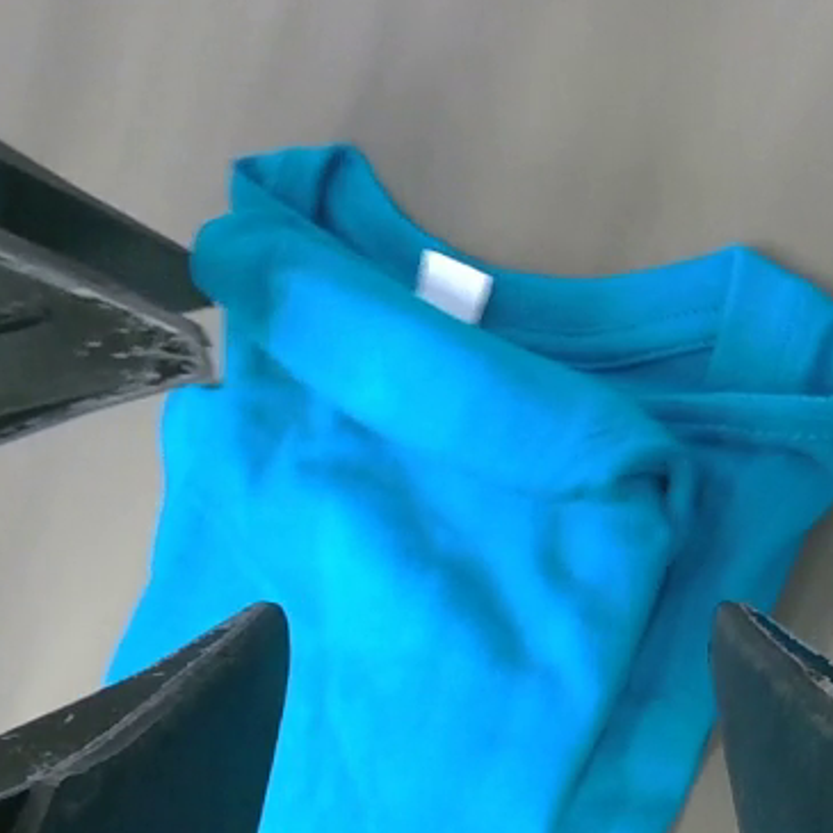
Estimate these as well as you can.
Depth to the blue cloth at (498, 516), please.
20.8 cm
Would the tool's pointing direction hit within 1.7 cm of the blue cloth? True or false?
False
